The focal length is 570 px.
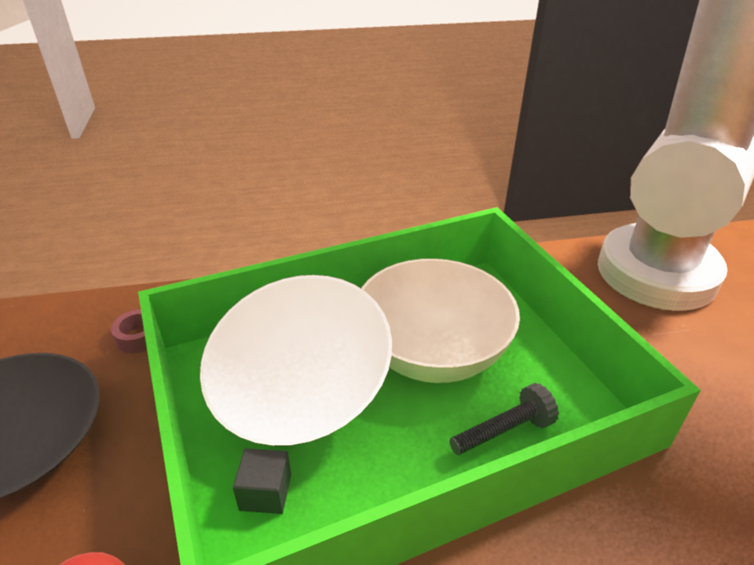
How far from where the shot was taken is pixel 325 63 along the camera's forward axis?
12.821 feet

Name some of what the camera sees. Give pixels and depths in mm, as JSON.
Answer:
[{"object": "bowl", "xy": [444, 318], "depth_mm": 616}]

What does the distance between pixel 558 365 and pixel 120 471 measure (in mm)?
414

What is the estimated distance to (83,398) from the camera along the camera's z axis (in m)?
0.521

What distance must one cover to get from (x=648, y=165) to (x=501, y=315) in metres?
0.211

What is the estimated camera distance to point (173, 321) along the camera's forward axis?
575 mm

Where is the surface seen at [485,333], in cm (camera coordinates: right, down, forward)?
(11.1, 5.2, 58.5)

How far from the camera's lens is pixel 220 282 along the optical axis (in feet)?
1.868

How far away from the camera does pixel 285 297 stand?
550 mm

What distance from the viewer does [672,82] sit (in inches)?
82.62

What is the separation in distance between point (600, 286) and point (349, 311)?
322 mm

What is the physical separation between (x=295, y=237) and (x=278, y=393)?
1810 millimetres

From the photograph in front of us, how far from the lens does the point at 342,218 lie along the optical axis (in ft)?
7.829

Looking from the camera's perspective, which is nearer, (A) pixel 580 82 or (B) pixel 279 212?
(A) pixel 580 82

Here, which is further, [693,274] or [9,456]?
[693,274]

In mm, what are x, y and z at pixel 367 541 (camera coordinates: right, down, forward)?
(-7, 173, 383)

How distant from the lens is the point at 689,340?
60.6cm

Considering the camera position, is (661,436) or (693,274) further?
(693,274)
